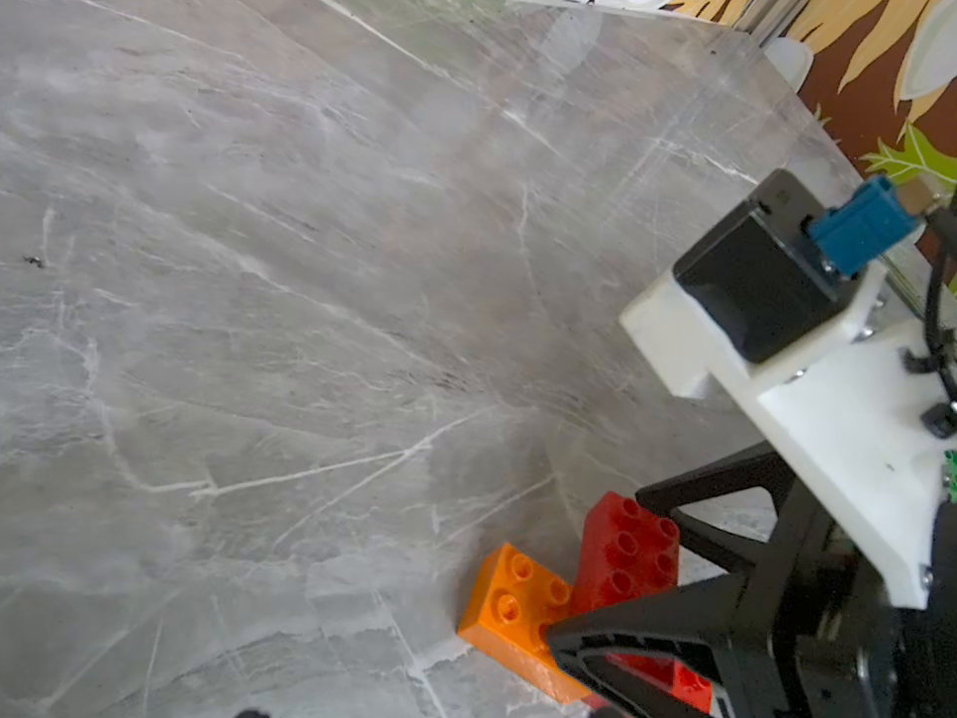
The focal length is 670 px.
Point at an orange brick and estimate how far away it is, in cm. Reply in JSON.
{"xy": [520, 599], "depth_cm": 24.4}
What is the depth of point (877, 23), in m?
0.624
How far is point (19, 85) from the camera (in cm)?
29.0
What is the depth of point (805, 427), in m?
0.155
